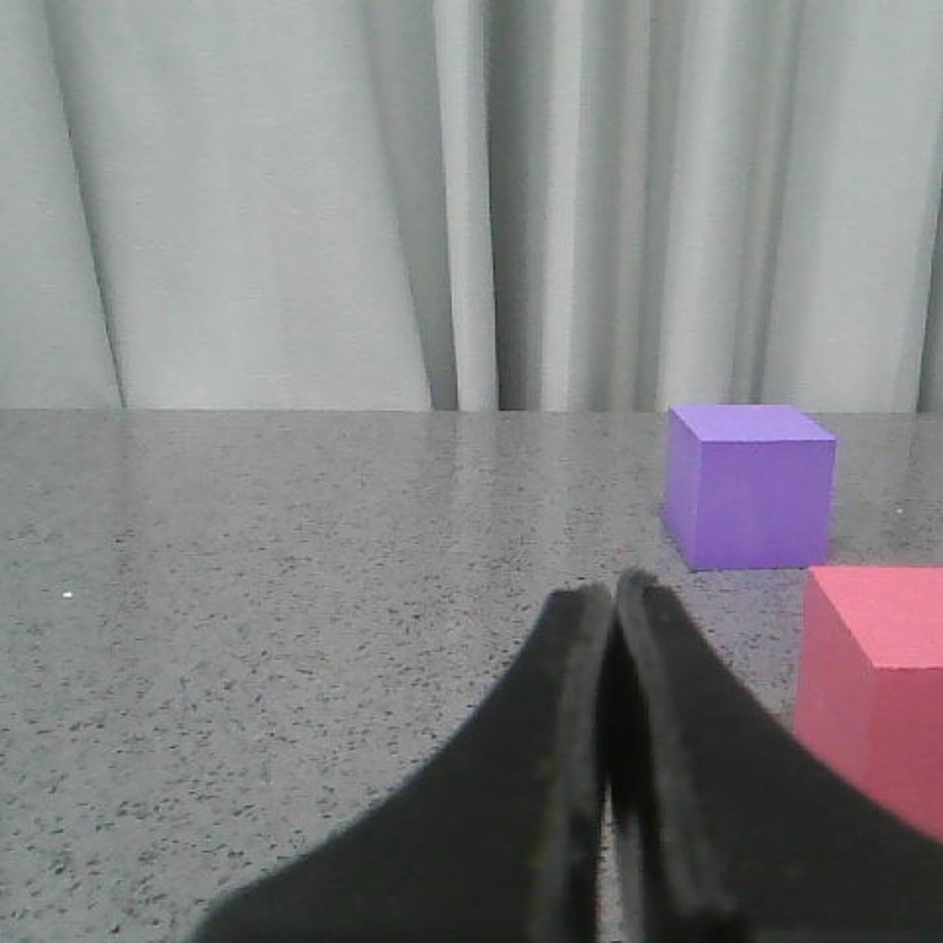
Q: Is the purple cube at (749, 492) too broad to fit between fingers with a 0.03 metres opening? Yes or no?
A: Yes.
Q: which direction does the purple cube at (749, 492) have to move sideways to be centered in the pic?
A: Left.
